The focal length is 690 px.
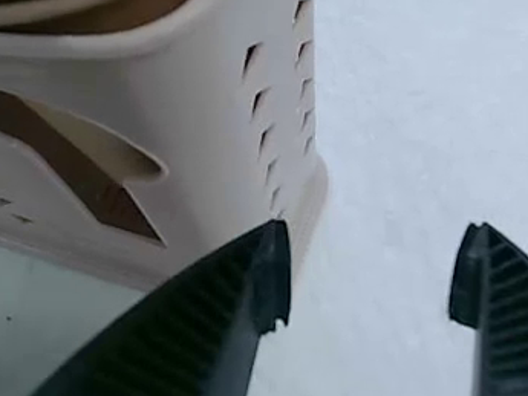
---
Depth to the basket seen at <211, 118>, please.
13.3 cm
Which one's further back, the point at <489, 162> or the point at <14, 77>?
the point at <489, 162>
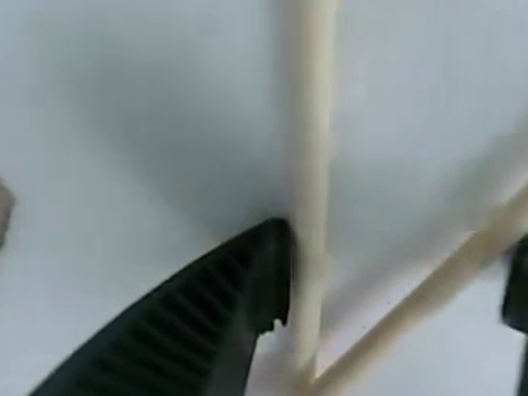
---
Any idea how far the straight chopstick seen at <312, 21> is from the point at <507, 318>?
6.4 cm
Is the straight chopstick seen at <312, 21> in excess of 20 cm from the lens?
no
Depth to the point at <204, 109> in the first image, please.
12.9 cm
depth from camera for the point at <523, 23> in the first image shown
28.0 cm
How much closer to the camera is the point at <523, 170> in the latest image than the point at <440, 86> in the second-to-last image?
14.8 cm
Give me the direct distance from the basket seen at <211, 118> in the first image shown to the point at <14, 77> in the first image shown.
3.5 cm
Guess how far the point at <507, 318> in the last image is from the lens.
12.6 cm
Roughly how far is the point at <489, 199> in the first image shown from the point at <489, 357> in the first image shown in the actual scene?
16.4 cm
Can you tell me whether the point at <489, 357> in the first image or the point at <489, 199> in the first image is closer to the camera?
the point at <489, 357> in the first image
